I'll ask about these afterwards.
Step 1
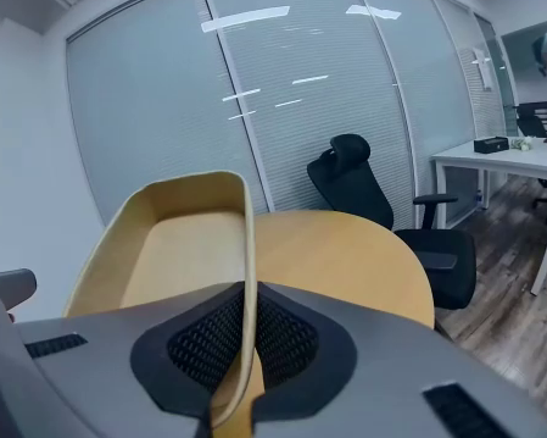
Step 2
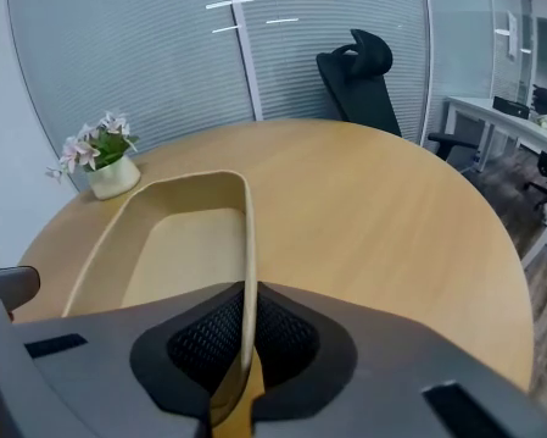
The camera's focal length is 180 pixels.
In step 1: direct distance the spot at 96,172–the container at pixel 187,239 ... 122.0 cm.
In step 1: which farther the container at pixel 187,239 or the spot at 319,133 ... The spot at 319,133.
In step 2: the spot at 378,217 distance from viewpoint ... 22.1 cm.
